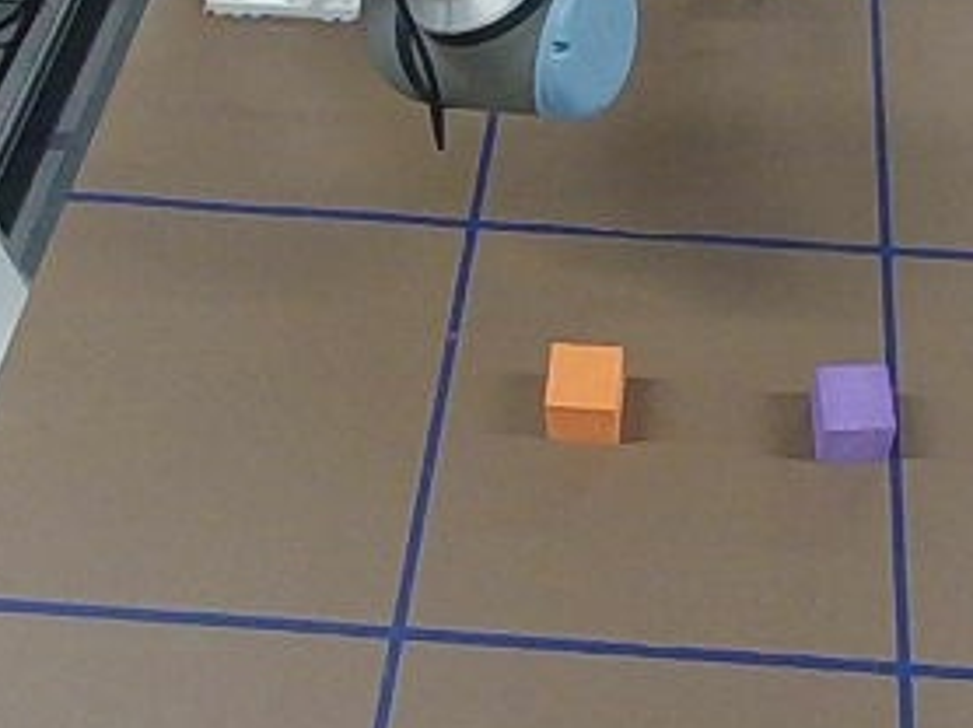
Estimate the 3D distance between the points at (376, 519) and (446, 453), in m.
0.08
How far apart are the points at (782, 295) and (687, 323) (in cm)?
9.3
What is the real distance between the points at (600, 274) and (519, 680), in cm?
38.5
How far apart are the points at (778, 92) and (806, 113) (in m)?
0.04
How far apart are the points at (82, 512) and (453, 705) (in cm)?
35.9
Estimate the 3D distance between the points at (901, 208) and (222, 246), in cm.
65.5
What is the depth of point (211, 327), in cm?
118.3
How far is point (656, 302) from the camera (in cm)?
119.4
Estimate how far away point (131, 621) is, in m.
1.02
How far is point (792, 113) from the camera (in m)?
1.33
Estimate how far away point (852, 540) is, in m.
1.06
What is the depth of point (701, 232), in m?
1.24
